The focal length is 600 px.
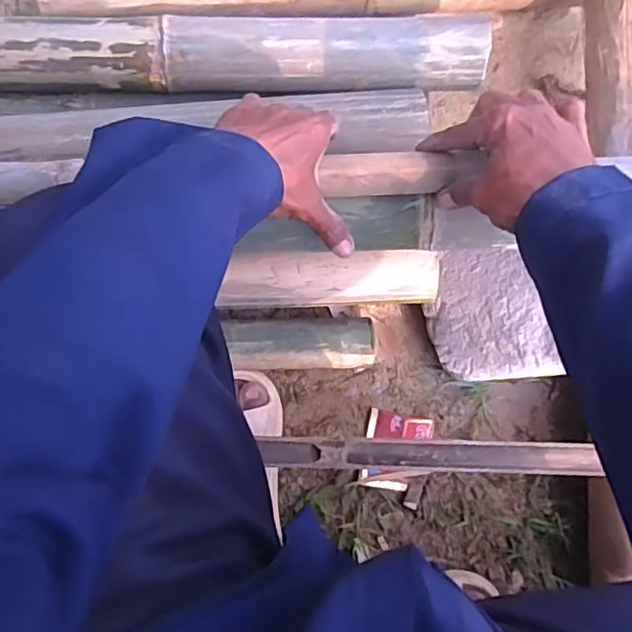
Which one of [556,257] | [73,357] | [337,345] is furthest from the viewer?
[337,345]

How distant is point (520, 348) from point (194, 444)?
1.120 feet

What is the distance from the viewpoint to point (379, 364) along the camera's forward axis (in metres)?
0.705

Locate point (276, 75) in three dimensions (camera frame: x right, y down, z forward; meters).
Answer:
(-0.041, -0.241, 0.582)

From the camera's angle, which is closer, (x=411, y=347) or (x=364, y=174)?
(x=364, y=174)

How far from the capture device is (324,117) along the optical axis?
0.451m

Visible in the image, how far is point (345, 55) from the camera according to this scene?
0.576 meters

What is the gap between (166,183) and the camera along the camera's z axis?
330 mm

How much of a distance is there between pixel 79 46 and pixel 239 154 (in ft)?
0.980

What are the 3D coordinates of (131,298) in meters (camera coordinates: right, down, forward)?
(-0.088, -0.009, 0.281)

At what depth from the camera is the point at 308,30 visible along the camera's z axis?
56.5 cm

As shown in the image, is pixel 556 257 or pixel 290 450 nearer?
pixel 556 257

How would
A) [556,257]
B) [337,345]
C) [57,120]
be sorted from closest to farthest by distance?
[556,257] → [57,120] → [337,345]

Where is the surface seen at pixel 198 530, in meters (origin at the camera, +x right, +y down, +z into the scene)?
(-0.076, 0.136, 0.388)

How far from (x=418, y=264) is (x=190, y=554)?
0.337m

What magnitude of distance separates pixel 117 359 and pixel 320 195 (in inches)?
9.14

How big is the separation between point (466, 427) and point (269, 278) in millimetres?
306

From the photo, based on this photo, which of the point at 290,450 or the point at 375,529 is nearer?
the point at 290,450

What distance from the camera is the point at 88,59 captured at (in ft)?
1.829

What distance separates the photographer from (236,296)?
0.582m

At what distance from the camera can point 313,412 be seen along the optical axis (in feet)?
2.293

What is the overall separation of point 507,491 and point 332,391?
0.764 feet

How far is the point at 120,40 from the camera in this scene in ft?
1.820
